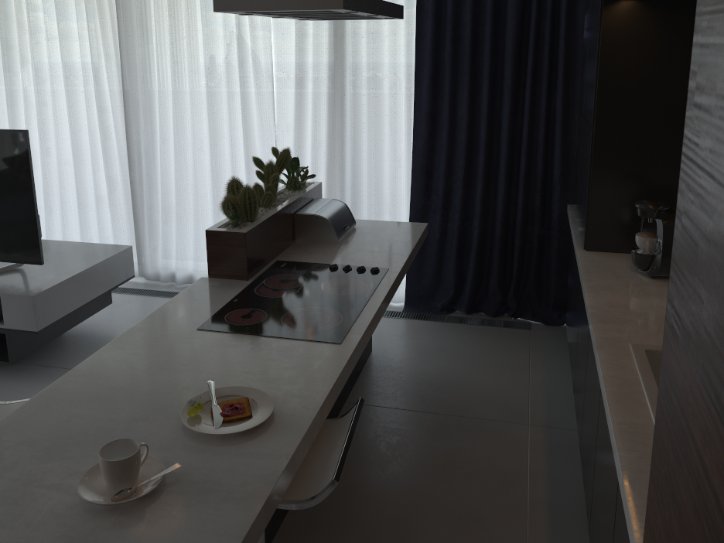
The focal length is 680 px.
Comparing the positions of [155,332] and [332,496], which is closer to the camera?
[155,332]

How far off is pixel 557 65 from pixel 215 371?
2.81 m

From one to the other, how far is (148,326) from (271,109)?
2.35m

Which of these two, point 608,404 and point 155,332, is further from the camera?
point 155,332

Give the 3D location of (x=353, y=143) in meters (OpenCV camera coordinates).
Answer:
(-0.06, -0.81, 4.29)

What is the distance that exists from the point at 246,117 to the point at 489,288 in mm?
1907

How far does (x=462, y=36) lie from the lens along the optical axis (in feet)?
12.8

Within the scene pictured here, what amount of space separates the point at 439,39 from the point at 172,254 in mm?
2411

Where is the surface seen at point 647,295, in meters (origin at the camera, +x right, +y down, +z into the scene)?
(1.08, 0.09, 2.61)

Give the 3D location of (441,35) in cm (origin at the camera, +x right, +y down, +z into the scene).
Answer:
(47, -140, 394)

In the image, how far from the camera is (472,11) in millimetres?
3806

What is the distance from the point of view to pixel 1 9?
180 inches

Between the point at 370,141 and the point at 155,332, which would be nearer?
the point at 155,332

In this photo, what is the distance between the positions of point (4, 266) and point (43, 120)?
1.55m

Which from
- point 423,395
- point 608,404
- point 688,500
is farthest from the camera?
point 423,395

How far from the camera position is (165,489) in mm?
1534

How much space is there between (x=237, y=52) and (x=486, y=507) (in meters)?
3.11

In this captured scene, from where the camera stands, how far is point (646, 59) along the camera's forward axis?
2814 mm

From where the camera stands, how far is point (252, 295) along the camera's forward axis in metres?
2.63

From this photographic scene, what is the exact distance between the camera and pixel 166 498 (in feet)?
4.94

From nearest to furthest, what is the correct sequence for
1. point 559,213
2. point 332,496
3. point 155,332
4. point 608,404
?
1. point 608,404
2. point 155,332
3. point 332,496
4. point 559,213

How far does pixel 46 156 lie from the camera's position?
4896 mm

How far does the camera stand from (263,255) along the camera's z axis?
2.93m
